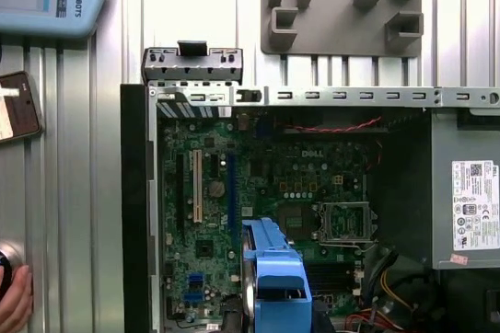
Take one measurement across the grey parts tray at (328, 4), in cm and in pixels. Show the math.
Real size: about 20.6 cm
Edge pixels: (261, 5), (420, 5)
Apparent size = 420 - 261 = 159 px
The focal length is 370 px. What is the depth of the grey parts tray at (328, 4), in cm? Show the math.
Distance from the camera = focal length * real size / apparent size = 370 * 20.6 / 159 = 47.9 cm
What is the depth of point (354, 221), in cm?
44.6
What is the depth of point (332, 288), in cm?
44.6
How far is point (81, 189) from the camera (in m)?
0.449
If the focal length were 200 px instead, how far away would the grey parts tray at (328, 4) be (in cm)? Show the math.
Distance from the camera = focal length * real size / apparent size = 200 * 20.6 / 159 = 25.9 cm
